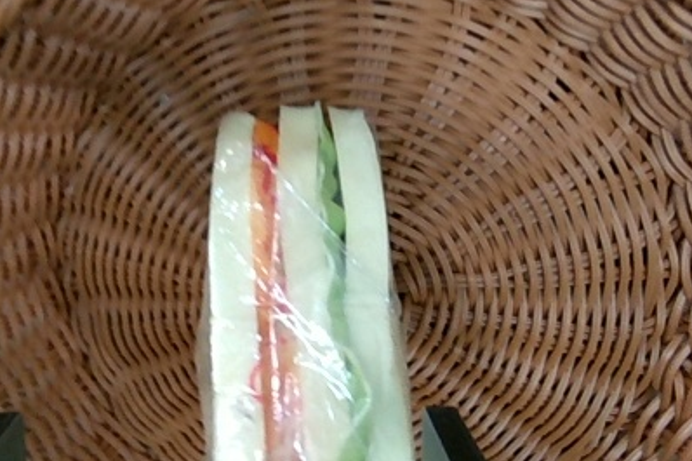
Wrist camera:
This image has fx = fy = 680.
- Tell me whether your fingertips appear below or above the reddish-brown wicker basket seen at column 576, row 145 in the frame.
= below
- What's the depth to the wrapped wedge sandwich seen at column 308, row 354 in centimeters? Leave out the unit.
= 17.3
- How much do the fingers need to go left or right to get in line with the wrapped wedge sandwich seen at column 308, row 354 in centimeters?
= right: 2.2
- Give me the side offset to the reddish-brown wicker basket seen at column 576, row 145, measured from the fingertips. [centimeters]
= right: 11.3
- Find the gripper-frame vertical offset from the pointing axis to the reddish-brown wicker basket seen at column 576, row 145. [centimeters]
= up: 5.1
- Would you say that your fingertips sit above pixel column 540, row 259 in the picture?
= no
